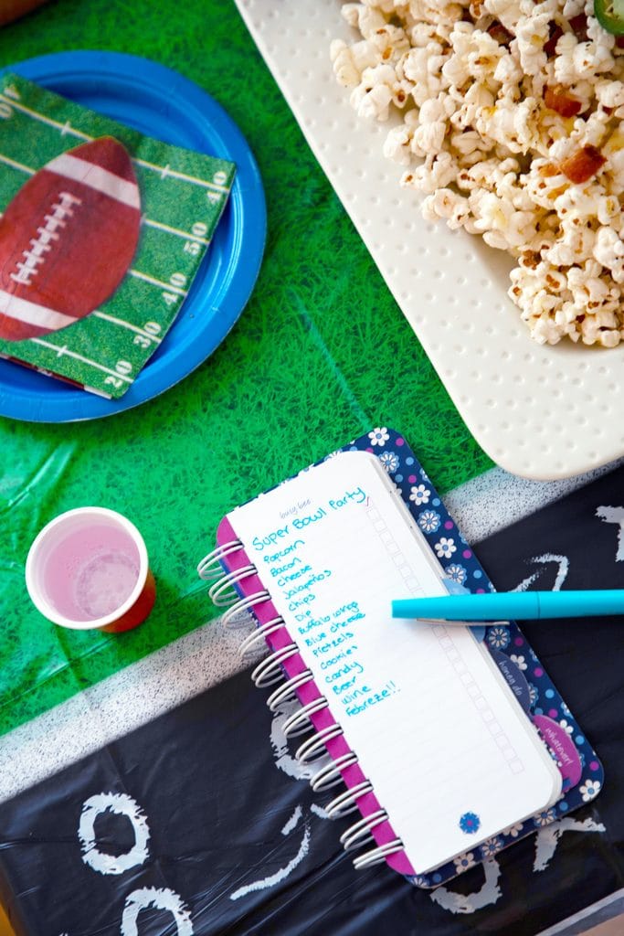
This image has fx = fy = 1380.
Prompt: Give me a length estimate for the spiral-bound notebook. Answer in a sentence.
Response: At its longest, the spiral-bound notebook measures roughly 178 millimetres.

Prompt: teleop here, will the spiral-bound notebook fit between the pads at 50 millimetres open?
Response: Nope

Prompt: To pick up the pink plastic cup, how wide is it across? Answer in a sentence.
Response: To grasp the pink plastic cup, the gripper must open about 55 millimetres.

